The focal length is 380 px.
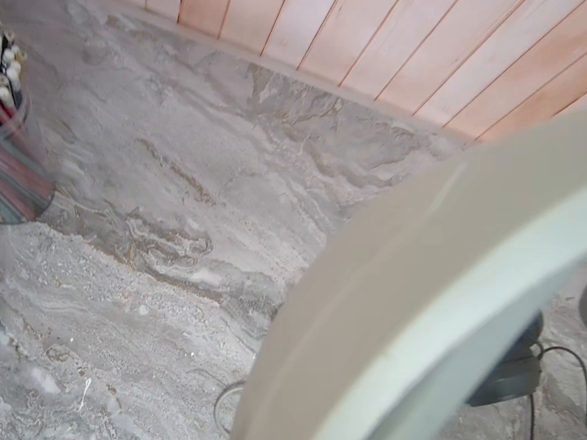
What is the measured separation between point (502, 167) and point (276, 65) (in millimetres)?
603

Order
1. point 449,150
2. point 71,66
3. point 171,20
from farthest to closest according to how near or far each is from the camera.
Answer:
1. point 449,150
2. point 171,20
3. point 71,66

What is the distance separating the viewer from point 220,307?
16.89 inches

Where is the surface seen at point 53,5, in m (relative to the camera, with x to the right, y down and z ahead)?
(-0.321, -0.266, 0.480)

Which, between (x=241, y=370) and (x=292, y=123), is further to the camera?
(x=292, y=123)

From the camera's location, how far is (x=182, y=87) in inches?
20.43

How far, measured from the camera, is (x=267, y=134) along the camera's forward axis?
21.67 inches

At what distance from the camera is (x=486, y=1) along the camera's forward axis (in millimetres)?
569

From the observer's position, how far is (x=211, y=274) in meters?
0.44

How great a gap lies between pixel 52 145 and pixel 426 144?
1.857ft

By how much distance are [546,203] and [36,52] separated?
1.850 feet

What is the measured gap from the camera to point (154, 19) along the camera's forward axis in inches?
21.59

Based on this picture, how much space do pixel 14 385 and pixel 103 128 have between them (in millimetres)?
287

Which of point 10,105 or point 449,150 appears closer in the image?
point 10,105

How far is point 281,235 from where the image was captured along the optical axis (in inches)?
19.70

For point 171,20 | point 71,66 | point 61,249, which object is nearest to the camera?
point 61,249

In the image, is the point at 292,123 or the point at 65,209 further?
the point at 292,123

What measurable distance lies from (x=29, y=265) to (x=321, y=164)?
1.305ft

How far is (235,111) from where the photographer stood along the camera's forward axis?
542mm

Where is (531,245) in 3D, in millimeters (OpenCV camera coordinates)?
(27, 3, 50)

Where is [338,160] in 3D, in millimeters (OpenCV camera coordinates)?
(61, -80, 590)

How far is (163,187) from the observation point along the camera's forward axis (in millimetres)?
453

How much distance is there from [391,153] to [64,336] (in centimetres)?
52.3
